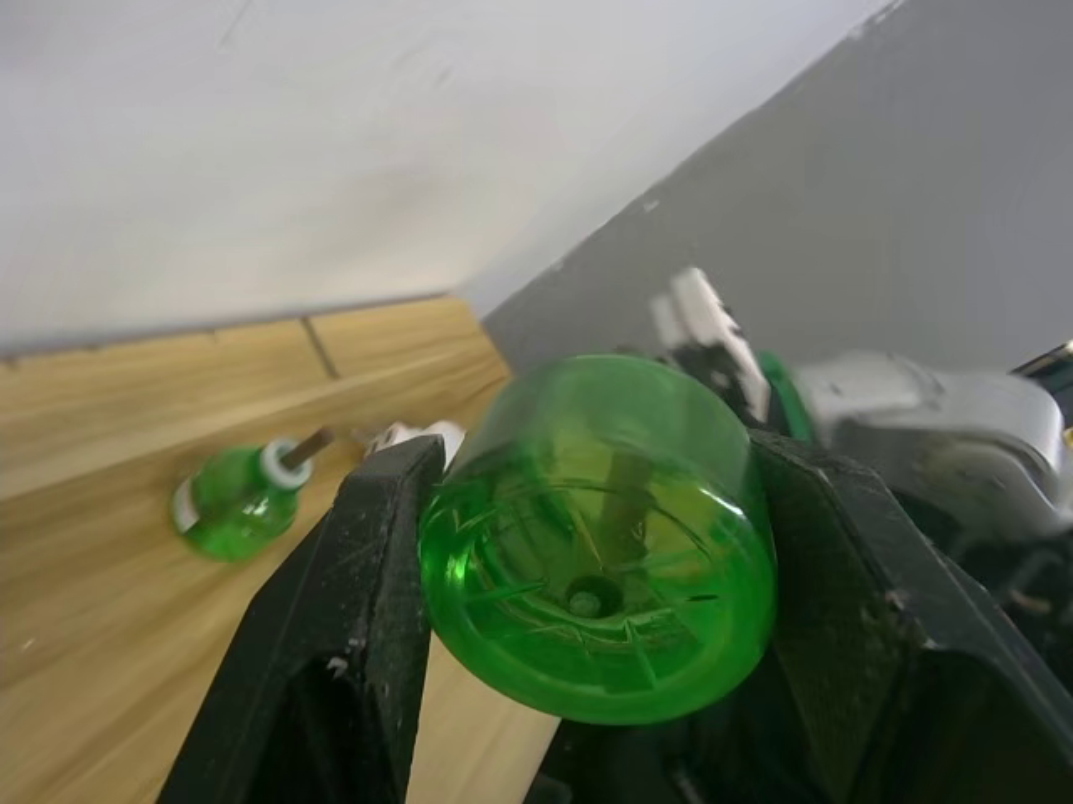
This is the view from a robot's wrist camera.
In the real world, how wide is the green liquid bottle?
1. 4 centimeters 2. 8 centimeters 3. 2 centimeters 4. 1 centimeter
1.
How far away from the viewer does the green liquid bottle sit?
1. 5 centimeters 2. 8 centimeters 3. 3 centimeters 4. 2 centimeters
2.
